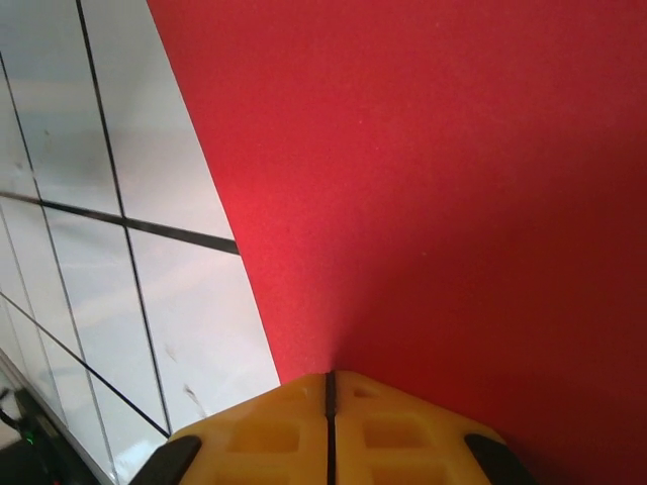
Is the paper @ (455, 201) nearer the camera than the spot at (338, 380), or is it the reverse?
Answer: The paper @ (455, 201)
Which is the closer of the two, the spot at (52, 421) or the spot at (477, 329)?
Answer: The spot at (477, 329)
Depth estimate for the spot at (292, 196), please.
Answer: Approximately 8.6cm
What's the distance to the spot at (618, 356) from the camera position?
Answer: Approximately 5.4cm
